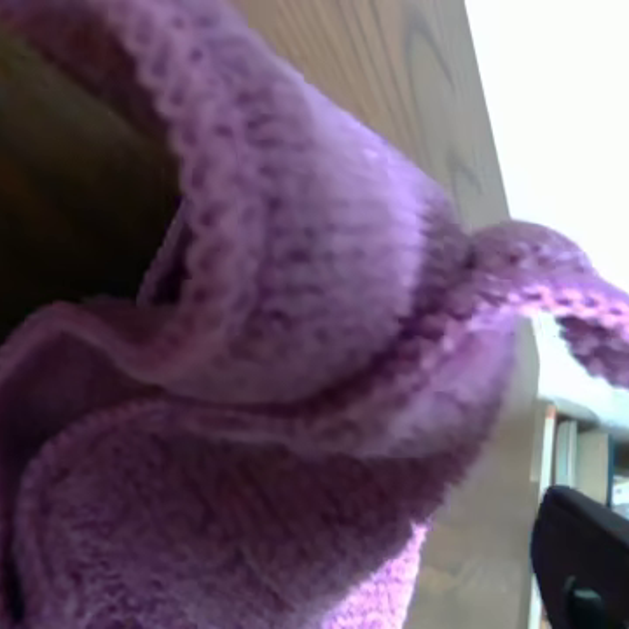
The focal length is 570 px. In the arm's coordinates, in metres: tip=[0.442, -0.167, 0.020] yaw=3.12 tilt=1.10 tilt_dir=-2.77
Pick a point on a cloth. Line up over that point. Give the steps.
Cloth: at (228, 427)
Going straight down, the gripper lands at: (109, 472)
Gap right in the picture ≈ -0.021 m (measured in the arm's xy plane; from this camera angle, the point appears right of the landing spot)
Gap up in the picture ≈ 0.023 m
Picture right, in the arm's axes = (cos(yaw), sin(yaw)) = (cos(3.12), sin(3.12)) = (-1.000, 0.022)
Picture up, in the arm's axes = (-sin(yaw), cos(yaw)) = (-0.022, -1.000)
Move = gap right × picture right + gap up × picture up = -0.021 × (-1.000, 0.022) + 0.023 × (-0.022, -1.000) = (0.020, -0.023) m
Goal = tip + move = (0.442, -0.167) + (0.020, -0.023) = (0.462, -0.190) m
Distance to move = √(0.020² + (-0.023)²) = 0.030 m
Lined up already (within 0.02 m)? 0.030 ≥ 0.02, so no
